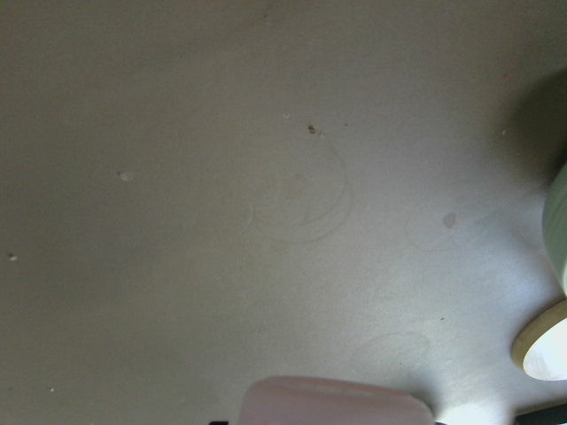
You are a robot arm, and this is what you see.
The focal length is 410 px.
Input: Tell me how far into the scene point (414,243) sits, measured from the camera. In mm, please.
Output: It's 260 millimeters away.
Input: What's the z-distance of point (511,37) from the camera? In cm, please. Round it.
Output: Approximately 18 centimeters.
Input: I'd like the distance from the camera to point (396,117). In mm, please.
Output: It's about 198 millimeters away.
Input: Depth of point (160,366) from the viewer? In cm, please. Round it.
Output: The depth is 31 centimeters.
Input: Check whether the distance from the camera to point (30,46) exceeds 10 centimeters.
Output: yes
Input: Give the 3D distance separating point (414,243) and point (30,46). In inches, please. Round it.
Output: Estimated: 9 inches.
